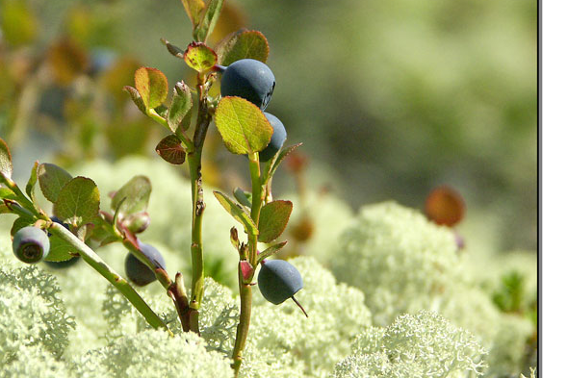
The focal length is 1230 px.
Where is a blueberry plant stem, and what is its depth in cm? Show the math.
Pixel: (198, 203)
Edges: (194, 332), (200, 78)
Apparent size = √((200 - 194)² + (332 - 78)²) = 254 px
Actual size ≈ 3.6 cm
Distance from the camera = focal length × actual size / apparent size = 1230 × 3.6 / 254 = 17.4 cm
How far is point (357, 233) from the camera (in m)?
0.237
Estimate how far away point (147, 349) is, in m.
0.167
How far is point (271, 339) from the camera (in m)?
0.196
